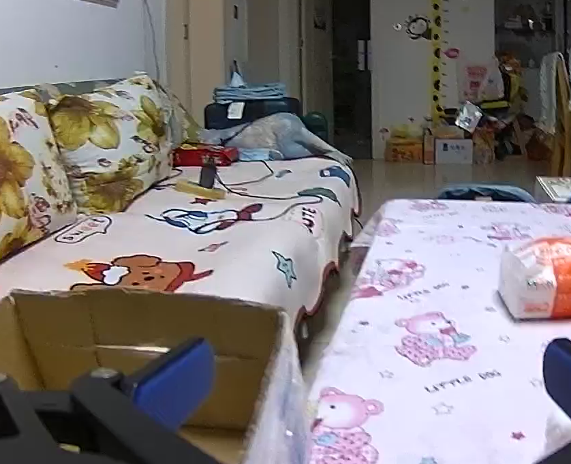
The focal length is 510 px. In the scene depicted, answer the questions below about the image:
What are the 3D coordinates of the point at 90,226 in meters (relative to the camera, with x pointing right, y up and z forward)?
(-0.449, 0.011, 1.109)

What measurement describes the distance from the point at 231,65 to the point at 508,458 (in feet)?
9.35

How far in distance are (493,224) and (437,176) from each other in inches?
103.03

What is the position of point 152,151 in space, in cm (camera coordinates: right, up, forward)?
(-37.4, 21.8, 137.5)

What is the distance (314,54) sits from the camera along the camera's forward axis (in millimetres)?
4130

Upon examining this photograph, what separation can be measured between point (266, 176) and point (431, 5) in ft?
8.80

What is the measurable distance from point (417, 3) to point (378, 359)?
146.67 inches

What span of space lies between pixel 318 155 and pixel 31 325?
1.55 m

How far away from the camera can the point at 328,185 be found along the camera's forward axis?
149.8 cm

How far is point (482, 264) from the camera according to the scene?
0.61 meters

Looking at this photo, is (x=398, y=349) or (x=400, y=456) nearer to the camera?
(x=400, y=456)

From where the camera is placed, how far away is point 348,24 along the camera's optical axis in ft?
13.94

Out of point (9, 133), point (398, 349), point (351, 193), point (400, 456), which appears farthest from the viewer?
point (351, 193)

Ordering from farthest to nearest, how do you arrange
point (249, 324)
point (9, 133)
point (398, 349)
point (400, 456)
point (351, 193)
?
point (351, 193), point (9, 133), point (398, 349), point (400, 456), point (249, 324)

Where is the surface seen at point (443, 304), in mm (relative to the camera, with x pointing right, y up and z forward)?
(163, -77, 511)

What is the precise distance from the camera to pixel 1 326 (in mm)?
282

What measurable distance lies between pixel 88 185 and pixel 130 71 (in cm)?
81.9

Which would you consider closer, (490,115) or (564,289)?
(564,289)

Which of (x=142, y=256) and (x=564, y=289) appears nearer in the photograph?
(x=564, y=289)

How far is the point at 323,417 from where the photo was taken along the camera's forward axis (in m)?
0.35

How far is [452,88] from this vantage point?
3632mm

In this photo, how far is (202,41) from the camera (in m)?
2.72

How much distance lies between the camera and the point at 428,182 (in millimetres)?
3114
